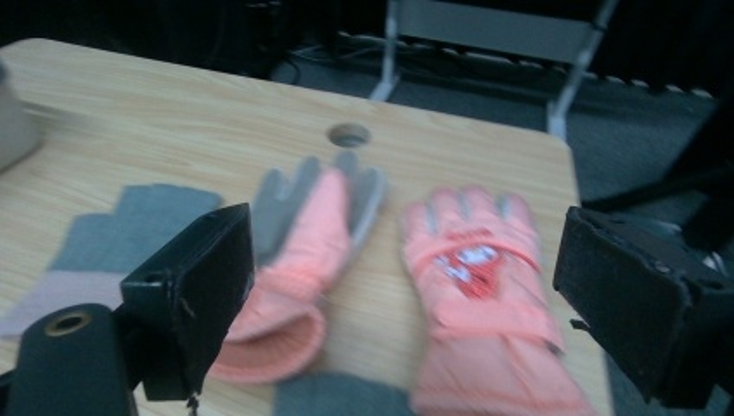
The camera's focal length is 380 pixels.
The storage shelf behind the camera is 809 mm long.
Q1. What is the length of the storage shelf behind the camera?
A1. 809 mm

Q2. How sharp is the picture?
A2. The picture is somewhat blurry, with soft edges and little fine detail.

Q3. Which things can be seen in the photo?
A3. pink gloves, grey knit items, wooden table, black gripper jaws

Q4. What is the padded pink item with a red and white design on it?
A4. a glove

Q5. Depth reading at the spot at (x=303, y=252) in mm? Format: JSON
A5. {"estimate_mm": 263}

